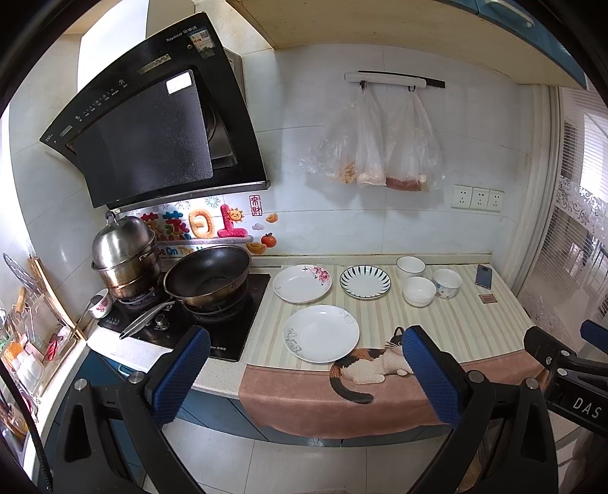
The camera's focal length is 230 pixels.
If a robot asked for the item further left, in the camera's view, chose wrongly, which did it take, the black wok or the phone? Answer: The phone.
Which side of the phone needs a block so the black wok can't slide sideways into it, left or right, from the camera's view? Answer: Left.
If you covered the right half of this photo with your hand, would most of the steel steamer pot located at column 125, row 258 still be visible? Answer: Yes.
If you cut the photo in half but wanted to keep the small brown card located at column 488, row 298, which half would you keep, left or right? Answer: Right.
